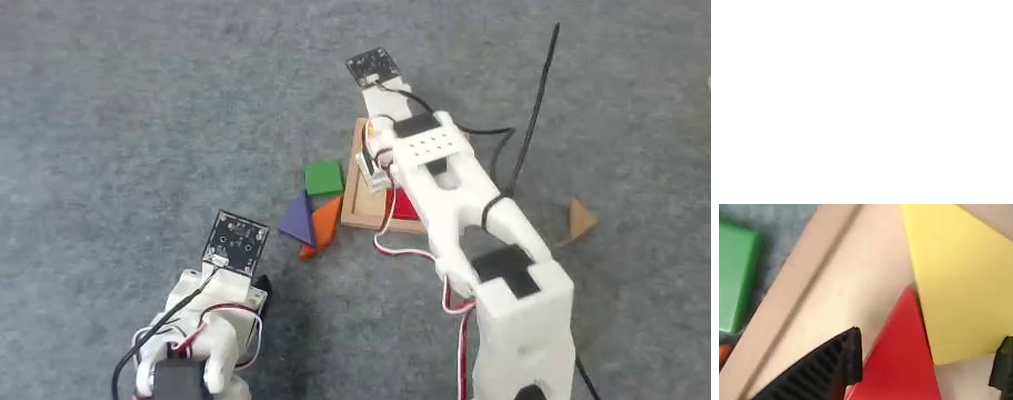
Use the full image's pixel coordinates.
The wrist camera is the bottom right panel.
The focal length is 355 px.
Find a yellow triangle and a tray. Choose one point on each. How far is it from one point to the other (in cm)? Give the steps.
Yellow triangle: pixel (976, 280), depth ≈ 12.1 cm
Tray: pixel (808, 280), depth ≈ 12.3 cm
Difference in the image plane ≈ 5.8 cm
Depth difference = 12.3 - 12.1 = 0.2 cm
Total distance = sqrt(difference in the image plane^2 + depth difference^2) = sqrt(5.8^2 + 0.2^2) = 5.8 cm
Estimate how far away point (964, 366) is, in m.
0.132
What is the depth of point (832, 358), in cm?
10.7
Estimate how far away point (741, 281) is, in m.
0.117
